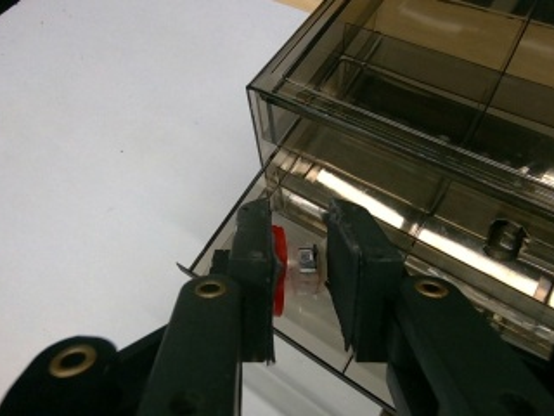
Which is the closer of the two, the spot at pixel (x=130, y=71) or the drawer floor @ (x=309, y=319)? drawer floor @ (x=309, y=319)
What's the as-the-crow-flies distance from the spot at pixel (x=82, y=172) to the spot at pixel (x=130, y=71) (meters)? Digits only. 0.097
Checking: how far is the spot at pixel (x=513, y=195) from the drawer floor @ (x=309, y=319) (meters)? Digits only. 0.121
